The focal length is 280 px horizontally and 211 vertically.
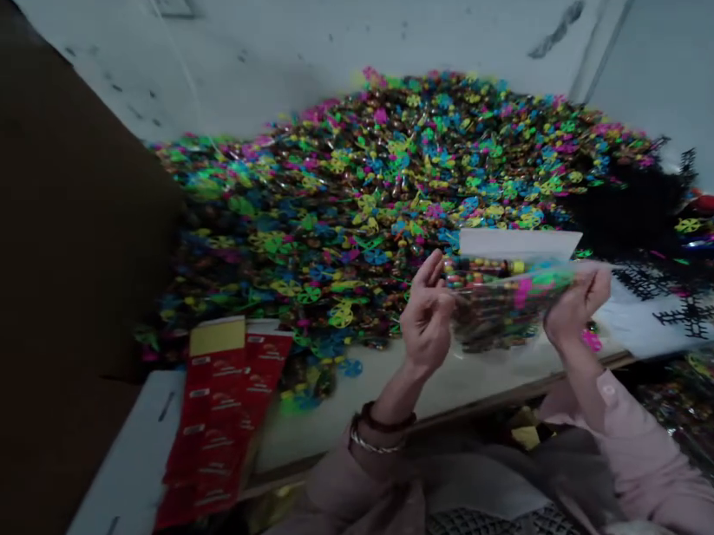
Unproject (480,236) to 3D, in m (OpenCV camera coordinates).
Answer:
(0.110, -0.039, 0.237)

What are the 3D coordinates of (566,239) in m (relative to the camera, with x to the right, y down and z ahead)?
(0.182, -0.036, 0.204)

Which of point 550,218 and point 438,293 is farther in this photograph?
point 550,218

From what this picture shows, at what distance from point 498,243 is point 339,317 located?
1.143 feet

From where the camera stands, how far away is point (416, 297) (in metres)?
0.259

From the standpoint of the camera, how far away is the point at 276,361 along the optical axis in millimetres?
548

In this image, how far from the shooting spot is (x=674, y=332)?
1.235 ft

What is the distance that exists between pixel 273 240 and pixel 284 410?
415mm

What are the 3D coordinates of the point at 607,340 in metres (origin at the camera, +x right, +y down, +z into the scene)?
(0.482, 0.196, 0.413)

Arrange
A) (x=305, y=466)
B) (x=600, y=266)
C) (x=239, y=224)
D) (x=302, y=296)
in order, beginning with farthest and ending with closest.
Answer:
(x=239, y=224) → (x=302, y=296) → (x=305, y=466) → (x=600, y=266)

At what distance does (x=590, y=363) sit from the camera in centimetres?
21.9

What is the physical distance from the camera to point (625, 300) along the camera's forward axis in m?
0.461

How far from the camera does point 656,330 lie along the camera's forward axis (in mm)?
393

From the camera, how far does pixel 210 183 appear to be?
0.929 m

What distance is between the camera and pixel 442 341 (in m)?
0.252

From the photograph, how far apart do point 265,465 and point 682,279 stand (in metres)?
0.932

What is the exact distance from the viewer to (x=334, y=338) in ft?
1.909

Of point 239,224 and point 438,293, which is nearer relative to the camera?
point 438,293

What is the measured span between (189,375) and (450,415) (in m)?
0.444

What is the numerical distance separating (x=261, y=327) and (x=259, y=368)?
0.095 meters

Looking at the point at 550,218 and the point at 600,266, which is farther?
the point at 550,218

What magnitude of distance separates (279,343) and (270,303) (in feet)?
0.436

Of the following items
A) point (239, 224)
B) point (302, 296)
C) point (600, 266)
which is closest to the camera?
point (600, 266)
